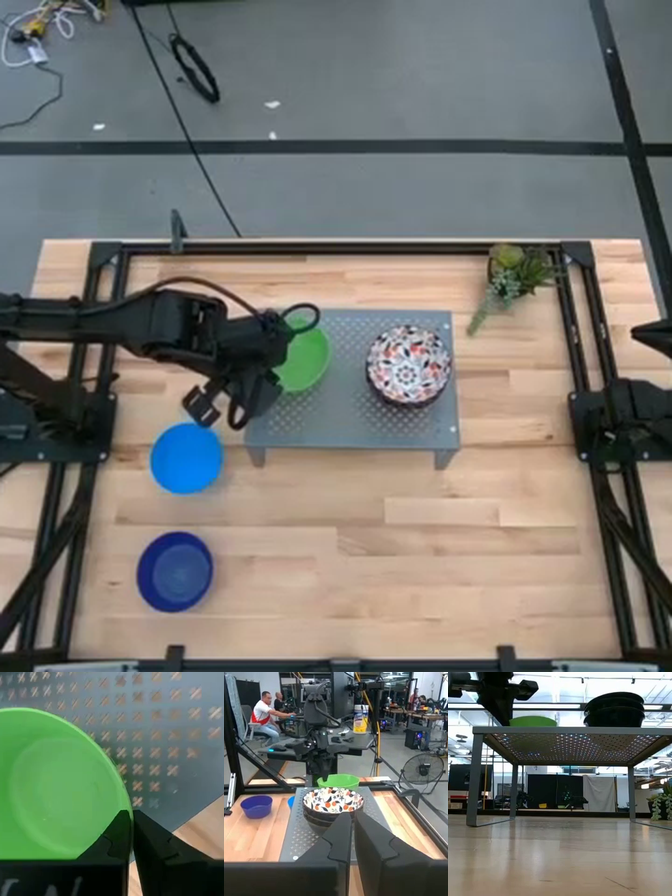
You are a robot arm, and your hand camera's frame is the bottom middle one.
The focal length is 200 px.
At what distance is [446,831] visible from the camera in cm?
209.5

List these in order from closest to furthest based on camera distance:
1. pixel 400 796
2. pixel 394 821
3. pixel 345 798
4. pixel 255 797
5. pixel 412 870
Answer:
pixel 412 870, pixel 345 798, pixel 394 821, pixel 255 797, pixel 400 796

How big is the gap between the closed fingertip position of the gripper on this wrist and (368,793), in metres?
0.519

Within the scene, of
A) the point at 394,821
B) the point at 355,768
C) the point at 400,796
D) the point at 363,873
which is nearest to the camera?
the point at 363,873

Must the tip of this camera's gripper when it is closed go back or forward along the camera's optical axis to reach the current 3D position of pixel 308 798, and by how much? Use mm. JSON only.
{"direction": "forward", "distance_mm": 306}

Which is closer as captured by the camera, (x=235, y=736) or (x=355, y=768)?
(x=235, y=736)

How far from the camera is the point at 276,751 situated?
1.374 metres

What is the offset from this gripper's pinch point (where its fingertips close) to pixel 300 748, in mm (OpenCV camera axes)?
(-109, -119, 453)

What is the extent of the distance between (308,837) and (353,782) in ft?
0.845

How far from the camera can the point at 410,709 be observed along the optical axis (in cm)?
549.9

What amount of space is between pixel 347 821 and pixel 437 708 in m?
5.769

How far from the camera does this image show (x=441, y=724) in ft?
16.127

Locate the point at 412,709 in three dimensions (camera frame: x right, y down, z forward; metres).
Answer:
(2.057, -1.990, 5.412)

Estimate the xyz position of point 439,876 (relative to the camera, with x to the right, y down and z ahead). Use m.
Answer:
(0.018, 0.017, 0.036)

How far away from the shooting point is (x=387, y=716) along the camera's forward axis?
6189 millimetres

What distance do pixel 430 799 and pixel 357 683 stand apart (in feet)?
6.480

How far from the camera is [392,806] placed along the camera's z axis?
0.852 m

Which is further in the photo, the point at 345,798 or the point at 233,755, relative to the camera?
the point at 233,755

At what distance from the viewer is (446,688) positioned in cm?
511.4

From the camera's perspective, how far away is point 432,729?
5.004 metres

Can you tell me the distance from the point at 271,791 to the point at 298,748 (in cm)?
44.2

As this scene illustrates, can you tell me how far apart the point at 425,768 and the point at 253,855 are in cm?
273.2

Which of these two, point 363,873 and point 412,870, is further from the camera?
point 363,873

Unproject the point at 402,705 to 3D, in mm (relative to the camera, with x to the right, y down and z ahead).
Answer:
(1876, -2189, 5669)

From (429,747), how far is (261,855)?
507.8cm

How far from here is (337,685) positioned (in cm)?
121.5

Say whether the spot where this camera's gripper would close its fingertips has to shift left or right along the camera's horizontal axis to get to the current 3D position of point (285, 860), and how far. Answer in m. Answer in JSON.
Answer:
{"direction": "left", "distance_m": 0.099}
